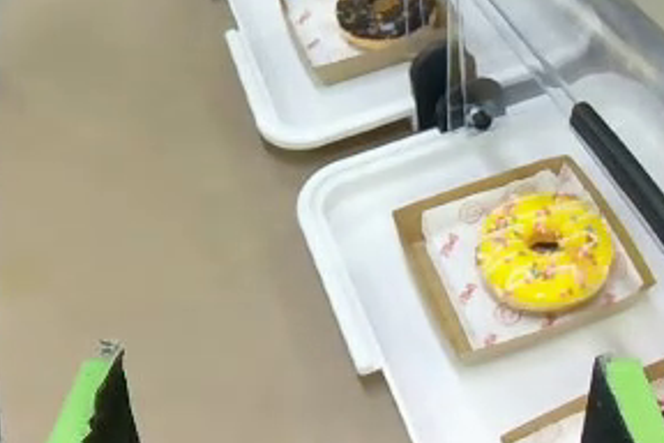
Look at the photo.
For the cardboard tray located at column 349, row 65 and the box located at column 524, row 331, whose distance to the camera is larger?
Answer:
The cardboard tray is more distant.
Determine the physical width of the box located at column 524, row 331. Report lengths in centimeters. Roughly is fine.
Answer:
Best guess: 14 centimeters.
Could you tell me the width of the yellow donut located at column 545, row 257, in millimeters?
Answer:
The yellow donut located at column 545, row 257: about 93 millimeters.
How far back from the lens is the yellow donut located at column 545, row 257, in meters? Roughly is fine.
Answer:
About 0.54 meters.
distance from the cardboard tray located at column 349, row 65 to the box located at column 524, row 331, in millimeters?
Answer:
Approximately 290 millimeters.
